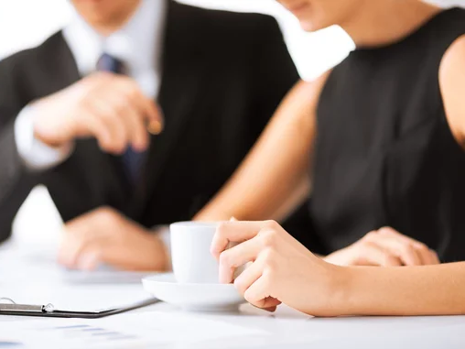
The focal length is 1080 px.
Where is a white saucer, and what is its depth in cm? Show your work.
Position in the image: (193, 294)
Edges: (143, 285), (244, 301)
Span in pixels = sqrt((244 - 143)^2 + (301 - 285)^2) = 102 px
Real span ≈ 11.8 cm
Distance from the camera = focal length * real span / span in pixels = 1080 * 11.8 / 102 = 124.9 cm
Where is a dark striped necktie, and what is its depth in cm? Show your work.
Position in the image: (129, 154)
Edges: (108, 54), (137, 186)
Span in pixels = sqrt((137 - 108)^2 + (186 - 54)^2) = 135 px
Real span ≈ 25.8 cm
Distance from the camera = focal length * real span / span in pixels = 1080 * 25.8 / 135 = 206.4 cm
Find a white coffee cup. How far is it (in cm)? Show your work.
Position in the image: (193, 252)
Edges: (188, 222), (199, 282)
Span in pixels = sqrt((199 - 188)^2 + (282 - 222)^2) = 61 px
Real span ≈ 7.2 cm
Distance from the camera = focal length * real span / span in pixels = 1080 * 7.2 / 61 = 127.5 cm
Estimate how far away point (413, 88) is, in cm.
163.2
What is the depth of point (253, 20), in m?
1.991
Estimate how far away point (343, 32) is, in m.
1.712
